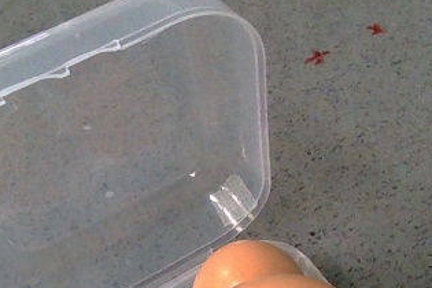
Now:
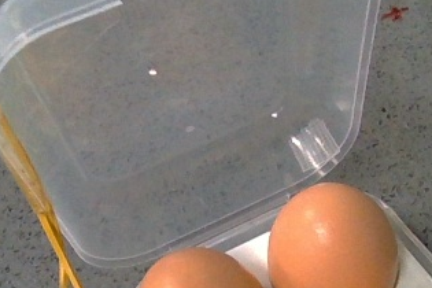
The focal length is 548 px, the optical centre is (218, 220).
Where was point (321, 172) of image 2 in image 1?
[239, 227]
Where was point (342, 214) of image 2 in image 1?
[253, 270]
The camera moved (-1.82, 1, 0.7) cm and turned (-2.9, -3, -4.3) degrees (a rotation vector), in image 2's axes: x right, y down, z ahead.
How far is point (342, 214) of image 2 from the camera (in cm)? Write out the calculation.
In image 1: (253, 270)
Lens distortion: small
Corrected for the turn = (253, 270) rotated by (2.9, 3, 4.3) degrees = (279, 246)
Shift in x = 279 - 342 = -63 px
Pixels from centre = 279 - 218 = 61 px
Depth = (focal length * move right - pixels from centre * move ahead) / shift = (548 * (-1.82) - 61 * 0.7) / (-63) = (-997.36 - 42.7) / (-63) = -1040.06 / (-63) = 16.5 cm
